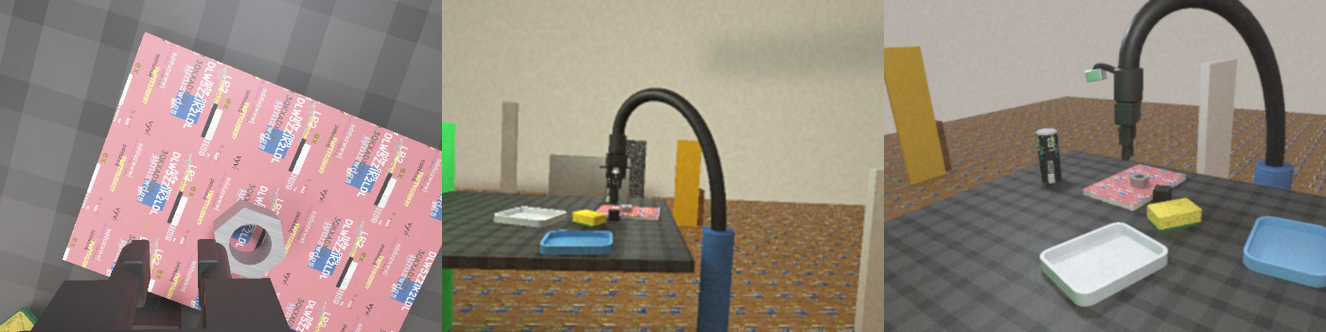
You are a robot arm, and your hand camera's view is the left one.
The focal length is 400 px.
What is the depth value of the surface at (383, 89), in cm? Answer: 25.6 centimetres
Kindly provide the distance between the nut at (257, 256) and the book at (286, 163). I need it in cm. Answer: 5.9 centimetres
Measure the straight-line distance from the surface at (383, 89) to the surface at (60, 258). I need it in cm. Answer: 23.4 centimetres
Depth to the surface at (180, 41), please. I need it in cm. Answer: 24.4 centimetres
